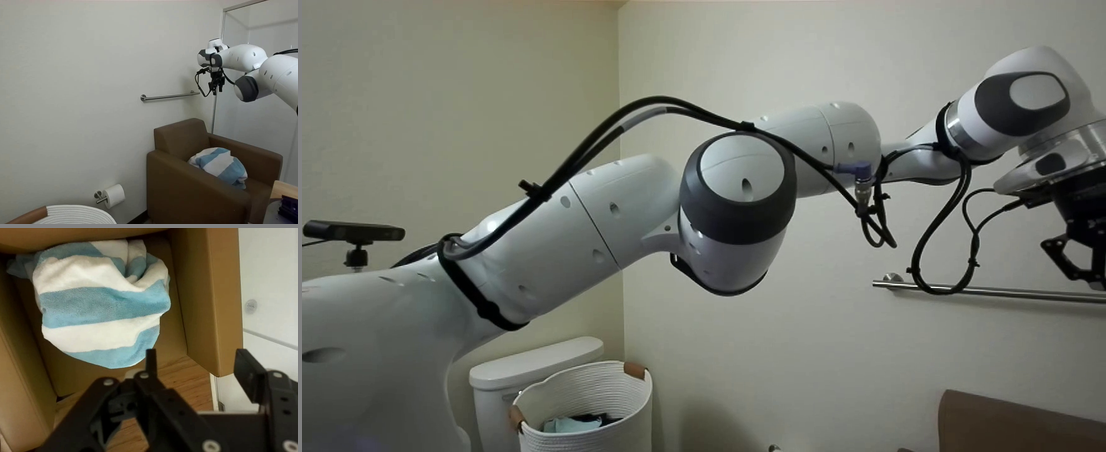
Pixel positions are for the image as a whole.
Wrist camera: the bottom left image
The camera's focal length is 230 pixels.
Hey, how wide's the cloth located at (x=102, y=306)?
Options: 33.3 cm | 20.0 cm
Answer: 33.3 cm
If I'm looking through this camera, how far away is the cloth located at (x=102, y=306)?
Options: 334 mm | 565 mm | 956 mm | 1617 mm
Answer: 565 mm
